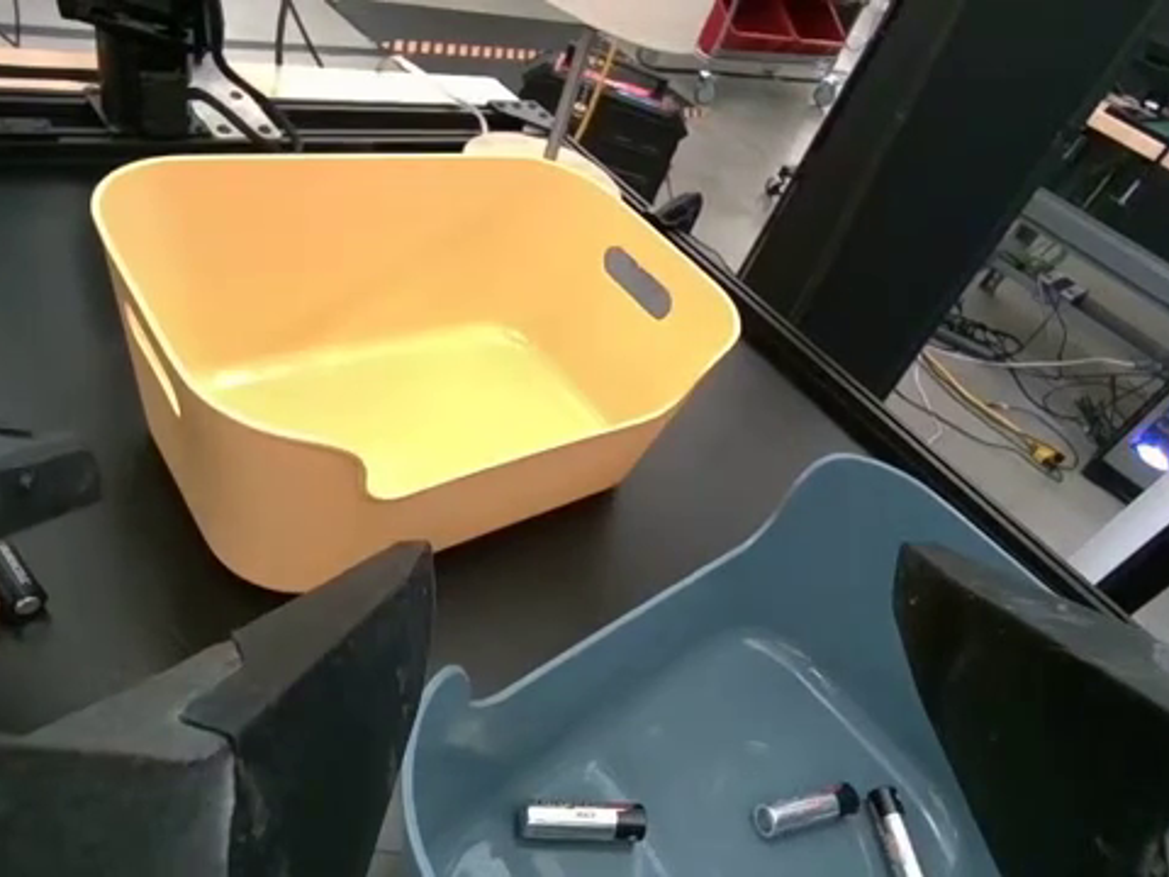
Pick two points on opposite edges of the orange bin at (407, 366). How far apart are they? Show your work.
True span ≈ 22.1 cm
Edges: (377, 154), (492, 532)
Span in the image = √((492 - 377)² + (532 - 154)²) = 395 px
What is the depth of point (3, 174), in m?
0.497
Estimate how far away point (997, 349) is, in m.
2.584
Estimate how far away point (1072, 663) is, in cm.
7.2
